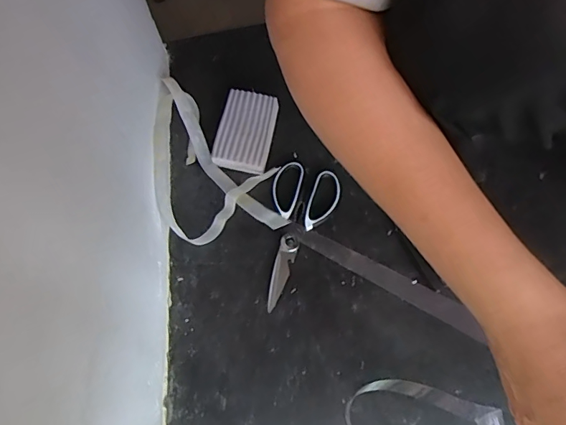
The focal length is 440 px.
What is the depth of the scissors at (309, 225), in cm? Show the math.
Edges: (280, 167), (275, 307)
Physical size parallel to the image plane ≈ 18.0 cm
Size in pixels = sqrt((280 - 275)^2 + (307 - 167)^2) = 140 px
Distance = focal length * physical size / size in pixels = 440 * 18.0 / 140 = 56.6 cm
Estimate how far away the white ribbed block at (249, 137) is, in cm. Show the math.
Edges: (254, 91), (236, 170)
Physical size parallel to the image plane ≈ 11.0 cm
Size in pixels = sqrt((254 - 236)^2 + (170 - 91)^2) = 81 px
Distance = focal length * physical size / size in pixels = 440 * 11.0 / 81 = 59.8 cm
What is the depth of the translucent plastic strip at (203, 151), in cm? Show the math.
Edges: (174, 78), (174, 233)
Physical size parallel to the image plane ≈ 20.1 cm
Size in pixels = 233 - 78 = 155 px
Distance = focal length * physical size / size in pixels = 440 * 20.1 / 155 = 57.1 cm
